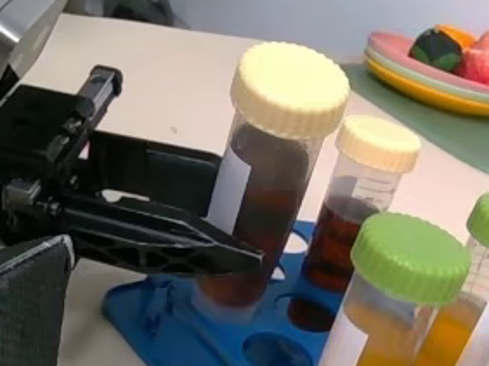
<question>Looking at this photo, what's the depth of the green cap located at (406, 255)?</question>
<answer>0.198 m</answer>
<question>For my lab report, what is the width of the green cap located at (406, 255)?</question>
<answer>0.033 m</answer>
